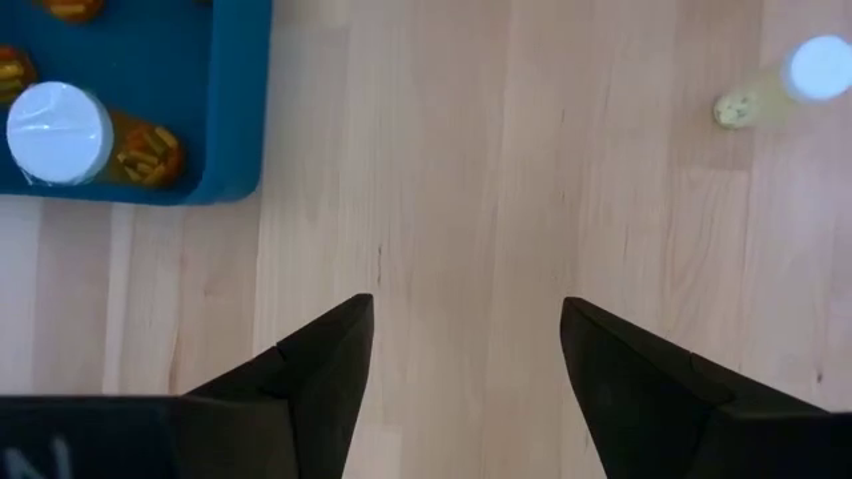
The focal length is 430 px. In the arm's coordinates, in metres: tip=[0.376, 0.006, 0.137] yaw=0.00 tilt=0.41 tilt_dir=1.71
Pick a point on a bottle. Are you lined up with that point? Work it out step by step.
Bottle: at (808, 79)
Spot straight below the gripper: (463, 291)
Gap right in the image ≈ 0.148 m
Gap up in the image ≈ 0.093 m
Image right, in the arm's axes = (cos(yaw), sin(yaw)) = (cos(0.00), sin(0.00)) = (1.000, 0.000)
Image up, in the arm's axes = (-sin(yaw), cos(yaw)) = (0.000, 1.000)
Move = gap right × image right + gap up × image up = 0.148 × (1.000, 0.000) + 0.093 × (0.000, 1.000) = (0.148, 0.093) m
Target = tip + move = (0.376, 0.006) + (0.148, 0.093) = (0.524, 0.099) m
Length of the move = √(0.148² + 0.093²) = 0.175 m
Lined up (within 0.02 m)? 0.175 ≥ 0.02, so no
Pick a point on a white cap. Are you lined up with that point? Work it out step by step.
White cap: at (57, 125)
Spot straight below the gripper: (463, 291)
Gap right in the image ≈ -0.183 m
Gap up in the image ≈ 0.078 m
Image right, in the arm's axes = (cos(yaw), sin(yaw)) = (cos(0.00), sin(0.00)) = (1.000, 0.000)
Image up, in the arm's axes = (-sin(yaw), cos(yaw)) = (0.000, 1.000)
Move = gap right × image right + gap up × image up = -0.183 × (1.000, 0.000) + 0.078 × (0.000, 1.000) = (-0.183, 0.078) m
Target = tip + move = (0.376, 0.006) + (-0.183, 0.078) = (0.193, 0.084) m
Length of the move = √((-0.183)² + 0.078²) = 0.199 m
Lined up (within 0.02 m)? 0.199 ≥ 0.02, so no
